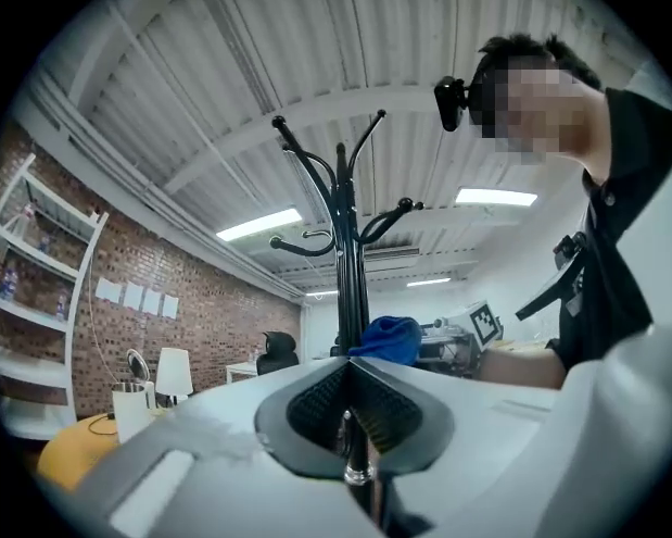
- Who's farther from the camera here, the surface at x=446, y=219 or the surface at x=449, y=178?
(a) the surface at x=449, y=178
(b) the surface at x=446, y=219
- b
- please estimate depth for the surface at x=392, y=260
(a) 157 centimeters
(b) 324 centimeters
- b
- How much farther off is the surface at x=258, y=338 than the surface at x=246, y=180?
(a) 101 centimeters
(b) 169 centimeters
(c) 60 centimeters
- b
- Which is the closer of the two, the surface at x=253, y=274 or the surface at x=220, y=260?
(a) the surface at x=220, y=260
(b) the surface at x=253, y=274
- a
- How far apart are the surface at x=392, y=260 and the surface at x=446, y=219 in real space, point to point?
(a) 79 centimeters
(b) 134 centimeters
- b
